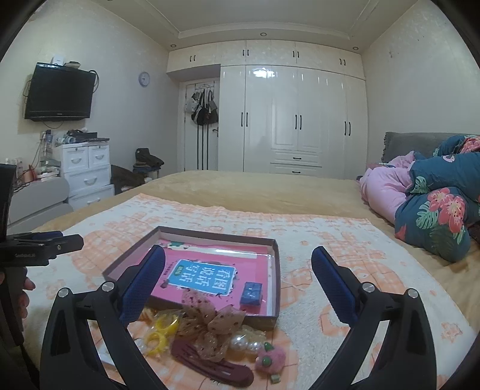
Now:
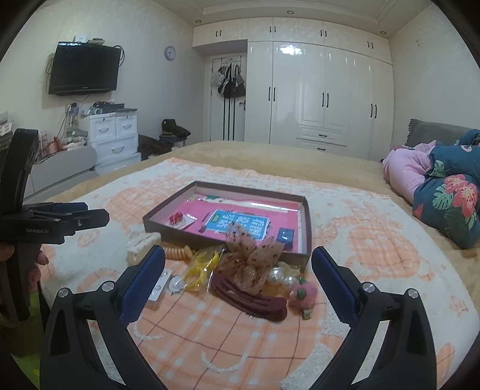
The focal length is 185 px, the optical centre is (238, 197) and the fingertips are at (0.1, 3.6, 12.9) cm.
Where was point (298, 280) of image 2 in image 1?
[263, 346]
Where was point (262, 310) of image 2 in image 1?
[225, 378]
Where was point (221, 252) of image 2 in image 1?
[180, 316]
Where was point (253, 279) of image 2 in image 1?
[214, 347]
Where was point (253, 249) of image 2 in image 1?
[212, 316]
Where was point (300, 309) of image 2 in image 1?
[268, 374]
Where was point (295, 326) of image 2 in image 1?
out of view
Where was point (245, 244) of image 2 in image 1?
[204, 311]
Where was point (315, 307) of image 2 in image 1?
[284, 369]
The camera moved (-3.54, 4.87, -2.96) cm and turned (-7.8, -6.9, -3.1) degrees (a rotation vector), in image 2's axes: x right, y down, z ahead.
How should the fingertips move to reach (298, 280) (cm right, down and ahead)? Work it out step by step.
Match in image 1: (263, 346)
Lens distortion: too large to triangulate
Estimated depth ≈ 21.2 cm
Right of the camera ≈ 7.7 cm
Down from the camera ≈ 10.8 cm
From the fingertips = (right, down, depth) − fingertips = (7.7, 10.8, 21.2) − (0.1, 3.6, 12.9) = (7.6, 7.2, 8.3) cm
Between the fingers? no
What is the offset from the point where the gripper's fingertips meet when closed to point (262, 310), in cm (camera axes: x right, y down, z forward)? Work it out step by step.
Match in image 1: (225, 378)
Lens distortion: too large to triangulate
Estimated depth ≈ 18.4 cm
Right of the camera ≈ 2.8 cm
Down from the camera ≈ 13.2 cm
From the fingertips = (right, down, depth) − fingertips = (2.8, 13.2, 18.4) − (0.1, 3.6, 12.9) = (2.7, 9.6, 5.5) cm
Between the fingers? no
